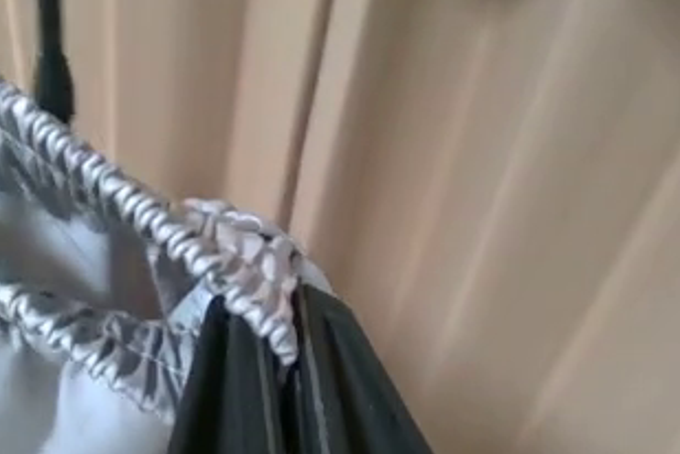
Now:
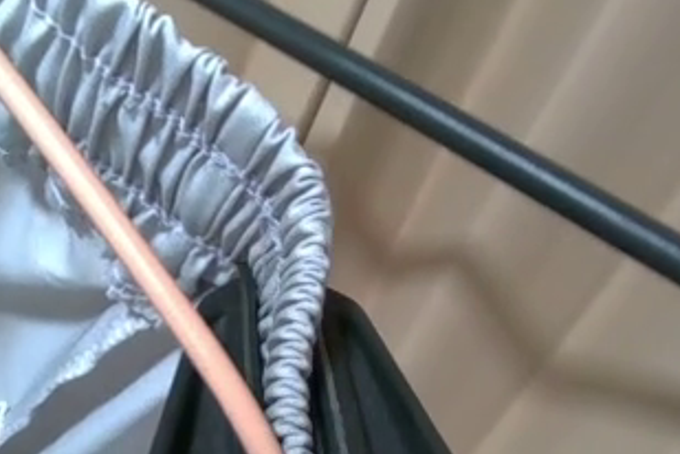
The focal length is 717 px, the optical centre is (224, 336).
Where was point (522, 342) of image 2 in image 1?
out of view
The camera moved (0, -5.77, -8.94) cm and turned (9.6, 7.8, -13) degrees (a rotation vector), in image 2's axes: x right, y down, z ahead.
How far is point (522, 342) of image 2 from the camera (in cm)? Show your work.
In image 1: out of view, so can't triangulate
Estimated depth ≈ 53.9 cm
